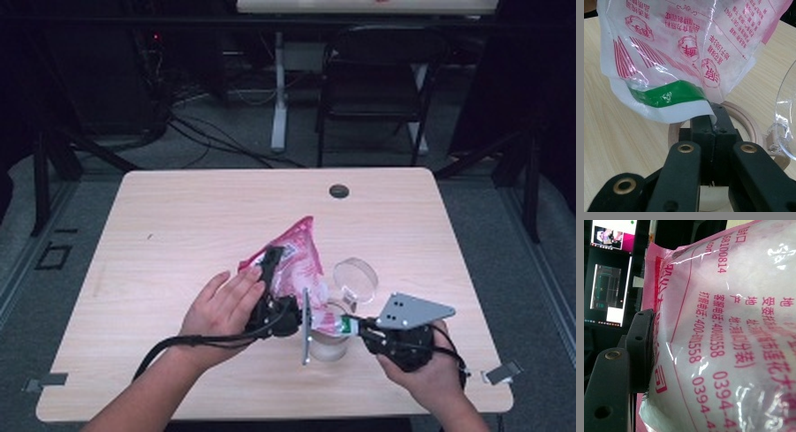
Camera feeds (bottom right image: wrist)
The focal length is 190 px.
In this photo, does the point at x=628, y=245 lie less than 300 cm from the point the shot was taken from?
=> Yes.
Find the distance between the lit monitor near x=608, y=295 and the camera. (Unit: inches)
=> 58.7 in.
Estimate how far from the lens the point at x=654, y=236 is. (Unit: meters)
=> 1.096 m.
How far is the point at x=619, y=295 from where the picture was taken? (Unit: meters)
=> 1.508 m.
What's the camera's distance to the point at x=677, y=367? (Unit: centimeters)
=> 7.8 cm.
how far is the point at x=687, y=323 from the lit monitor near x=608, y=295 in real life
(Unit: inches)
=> 61.6 in.
